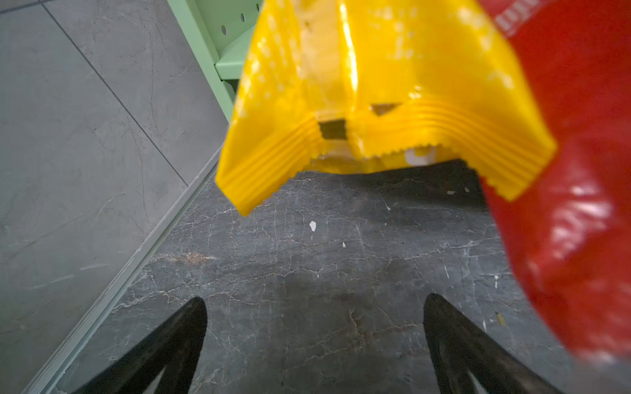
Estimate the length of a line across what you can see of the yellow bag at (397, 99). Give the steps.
True size ≈ 5.8 cm
Edge pixels: (234, 108), (530, 92)
Size in pixels = √((530 - 234)² + (108 - 92)²) = 296 px
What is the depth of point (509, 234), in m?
0.046
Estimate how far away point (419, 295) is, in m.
0.152
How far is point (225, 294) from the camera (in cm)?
17.8
